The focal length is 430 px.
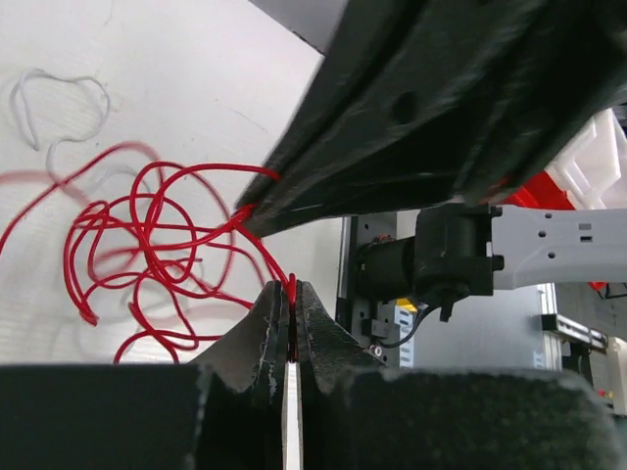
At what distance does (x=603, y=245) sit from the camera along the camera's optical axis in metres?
0.324

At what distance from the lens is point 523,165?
5.50 inches

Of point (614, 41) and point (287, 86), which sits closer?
point (614, 41)

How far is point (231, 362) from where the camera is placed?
0.076m

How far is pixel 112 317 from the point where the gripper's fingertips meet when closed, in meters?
0.194

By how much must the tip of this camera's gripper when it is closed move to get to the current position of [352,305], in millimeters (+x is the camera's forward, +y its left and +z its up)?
(294, -47, -53)

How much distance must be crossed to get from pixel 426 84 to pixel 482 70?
0.54 inches

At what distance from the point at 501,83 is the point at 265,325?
3.48 inches

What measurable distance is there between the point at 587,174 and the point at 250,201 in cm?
70.9

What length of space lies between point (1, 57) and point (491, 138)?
1.021 ft

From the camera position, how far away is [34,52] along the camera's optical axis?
28.9cm

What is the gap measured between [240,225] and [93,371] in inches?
5.26

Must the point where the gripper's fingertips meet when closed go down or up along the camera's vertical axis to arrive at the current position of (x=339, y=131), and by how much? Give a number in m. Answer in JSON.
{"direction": "up", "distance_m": 0.051}

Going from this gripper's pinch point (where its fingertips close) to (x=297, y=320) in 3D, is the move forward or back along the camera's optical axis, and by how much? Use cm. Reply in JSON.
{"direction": "back", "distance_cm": 4.4}

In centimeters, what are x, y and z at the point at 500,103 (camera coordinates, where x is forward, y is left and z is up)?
(12.0, -5.2, 3.7)

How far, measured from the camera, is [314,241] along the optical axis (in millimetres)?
434

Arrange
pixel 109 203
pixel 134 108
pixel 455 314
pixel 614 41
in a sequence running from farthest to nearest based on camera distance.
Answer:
pixel 455 314 > pixel 134 108 > pixel 109 203 > pixel 614 41

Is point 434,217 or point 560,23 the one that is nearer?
point 560,23

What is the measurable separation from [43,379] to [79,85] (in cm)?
33.5

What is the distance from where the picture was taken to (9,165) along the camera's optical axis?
26.4 centimetres

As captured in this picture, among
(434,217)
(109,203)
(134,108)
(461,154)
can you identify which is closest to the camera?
(461,154)

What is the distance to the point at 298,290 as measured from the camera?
0.128m

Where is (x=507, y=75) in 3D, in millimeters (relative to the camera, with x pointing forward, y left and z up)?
(112, -50, 41)

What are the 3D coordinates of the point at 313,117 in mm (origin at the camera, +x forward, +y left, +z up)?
(135, 0, 37)

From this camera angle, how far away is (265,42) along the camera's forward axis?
1.462 feet

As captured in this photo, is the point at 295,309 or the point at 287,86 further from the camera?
the point at 287,86

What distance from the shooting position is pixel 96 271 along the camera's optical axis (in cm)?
28.6
